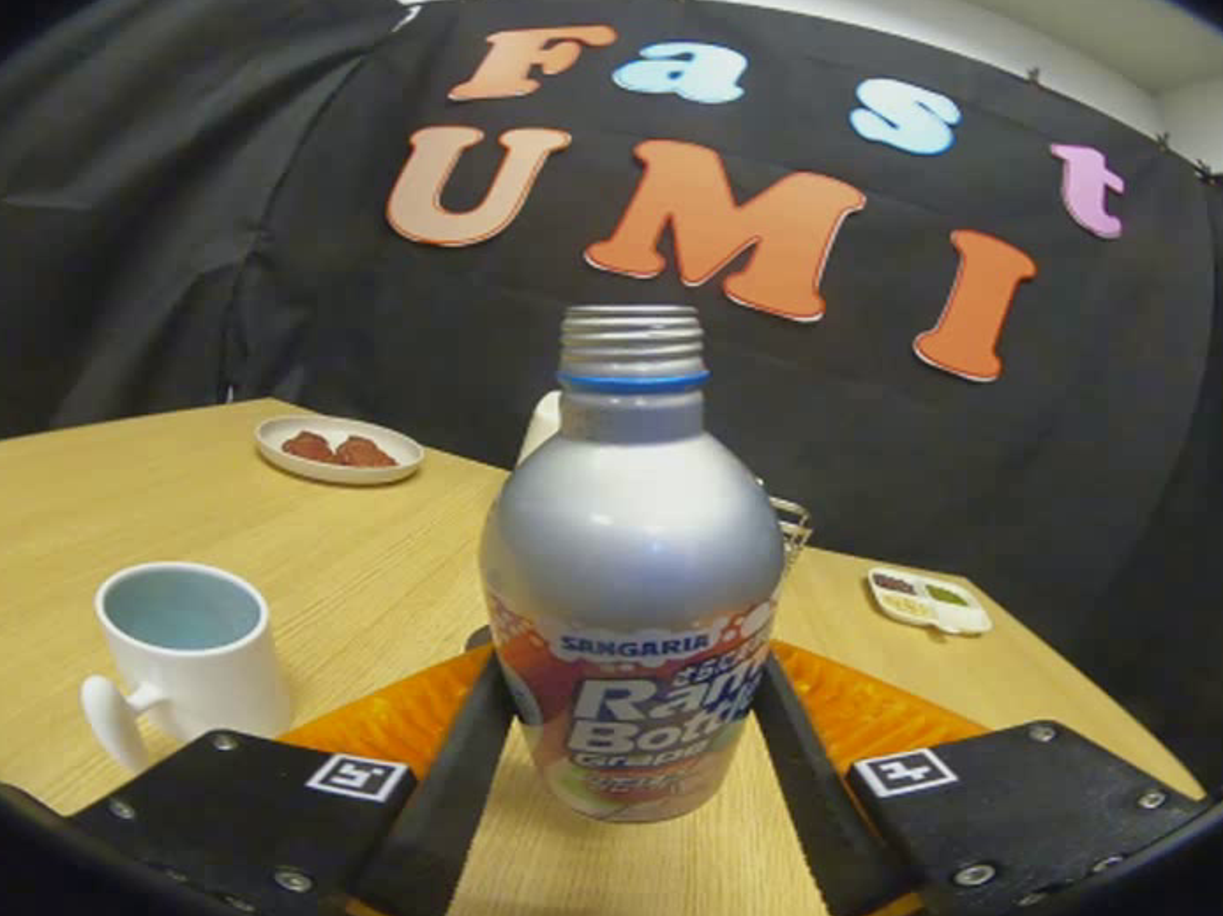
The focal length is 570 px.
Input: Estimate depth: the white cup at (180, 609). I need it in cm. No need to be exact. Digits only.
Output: 20
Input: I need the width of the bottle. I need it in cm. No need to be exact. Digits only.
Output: 6
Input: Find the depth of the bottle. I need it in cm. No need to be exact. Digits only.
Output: 10
